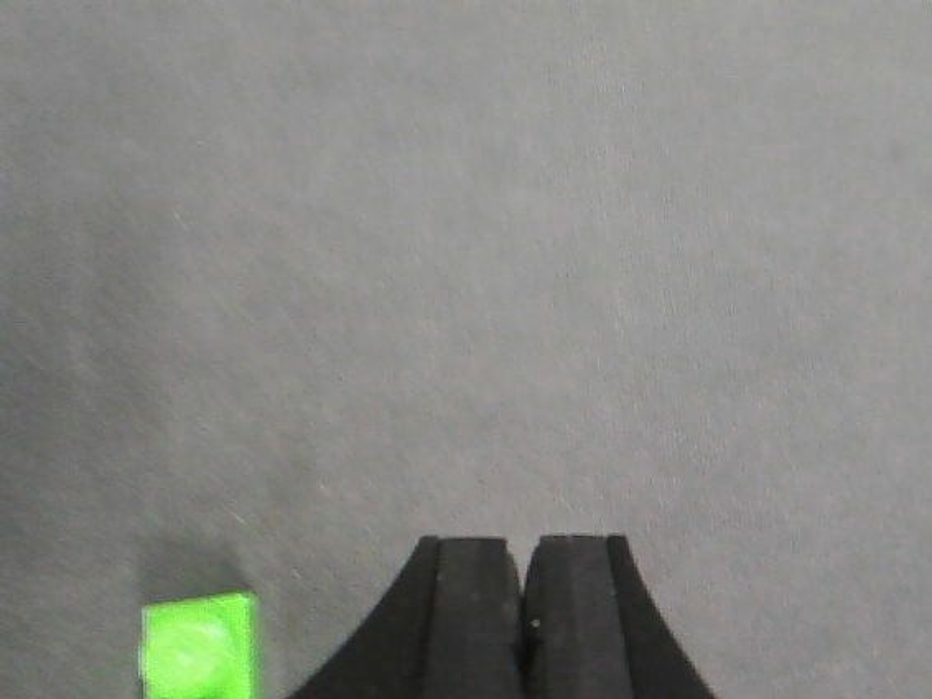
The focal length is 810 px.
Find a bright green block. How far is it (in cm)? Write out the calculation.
Location: (200, 668)
Edge pixels: (144, 692), (256, 690)
Apparent size = sqrt((256 - 144)^2 + (692 - 690)^2) = 112 px
Actual size: about 3.3 cm
Depth = focal length * actual size / apparent size = 810 * 3.3 / 112 = 23.9 cm
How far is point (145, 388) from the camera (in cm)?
30.5
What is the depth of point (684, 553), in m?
0.325
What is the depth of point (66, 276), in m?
0.307
